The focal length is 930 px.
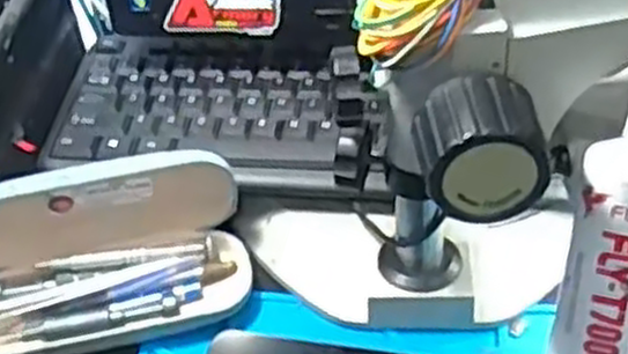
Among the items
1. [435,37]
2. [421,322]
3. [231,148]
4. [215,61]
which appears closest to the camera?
[435,37]

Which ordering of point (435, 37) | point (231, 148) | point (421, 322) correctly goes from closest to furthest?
point (435, 37) → point (421, 322) → point (231, 148)

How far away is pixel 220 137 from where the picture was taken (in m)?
0.550

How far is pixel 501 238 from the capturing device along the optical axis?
20.32 inches

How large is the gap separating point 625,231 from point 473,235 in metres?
0.132

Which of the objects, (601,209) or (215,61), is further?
(215,61)

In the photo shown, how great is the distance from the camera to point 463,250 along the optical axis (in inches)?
20.06

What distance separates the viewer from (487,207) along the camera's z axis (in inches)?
15.13

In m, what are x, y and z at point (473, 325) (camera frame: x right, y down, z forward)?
(0.084, 0.078, 0.498)

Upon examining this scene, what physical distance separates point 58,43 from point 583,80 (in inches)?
13.38

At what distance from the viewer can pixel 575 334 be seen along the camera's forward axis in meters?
0.424

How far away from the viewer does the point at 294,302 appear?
0.522 m

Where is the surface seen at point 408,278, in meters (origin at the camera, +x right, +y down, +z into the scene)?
(0.051, 0.054, 0.503)

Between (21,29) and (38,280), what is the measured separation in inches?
5.76

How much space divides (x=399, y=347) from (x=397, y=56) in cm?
18.1

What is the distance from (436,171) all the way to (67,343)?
0.791 feet

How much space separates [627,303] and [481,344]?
0.344 feet

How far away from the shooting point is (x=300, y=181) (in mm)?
531

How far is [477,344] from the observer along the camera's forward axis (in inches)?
19.44

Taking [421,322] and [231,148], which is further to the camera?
[231,148]

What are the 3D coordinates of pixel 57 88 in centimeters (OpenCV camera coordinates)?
(-16.3, -5.6, 58.1)

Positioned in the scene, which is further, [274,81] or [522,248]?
[274,81]

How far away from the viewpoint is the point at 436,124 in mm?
375
